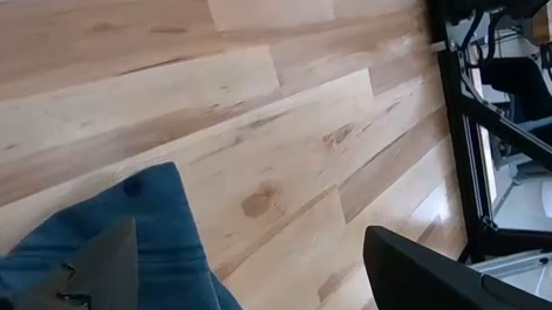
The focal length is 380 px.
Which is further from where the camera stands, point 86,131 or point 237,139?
point 237,139

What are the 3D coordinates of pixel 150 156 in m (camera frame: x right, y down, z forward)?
(-0.075, 0.001, 0.221)

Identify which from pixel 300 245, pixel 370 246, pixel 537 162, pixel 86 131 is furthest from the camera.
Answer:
pixel 537 162

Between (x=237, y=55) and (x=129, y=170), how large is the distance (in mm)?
120

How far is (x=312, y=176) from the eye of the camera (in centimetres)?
33.8

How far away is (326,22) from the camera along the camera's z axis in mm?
368

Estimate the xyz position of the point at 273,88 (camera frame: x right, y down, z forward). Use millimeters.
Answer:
(-3, -53, 307)

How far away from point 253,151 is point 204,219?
66 millimetres

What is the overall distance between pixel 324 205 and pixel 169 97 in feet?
0.581

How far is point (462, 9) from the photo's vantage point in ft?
1.755

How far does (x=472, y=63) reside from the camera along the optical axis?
23.05 inches

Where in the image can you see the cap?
(164, 305)

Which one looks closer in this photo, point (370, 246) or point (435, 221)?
point (370, 246)

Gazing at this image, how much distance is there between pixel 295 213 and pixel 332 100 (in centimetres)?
11.7

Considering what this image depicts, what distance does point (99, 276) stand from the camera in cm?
6.5

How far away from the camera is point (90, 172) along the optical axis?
0.194m

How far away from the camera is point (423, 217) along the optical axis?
0.511m

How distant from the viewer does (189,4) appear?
0.251m
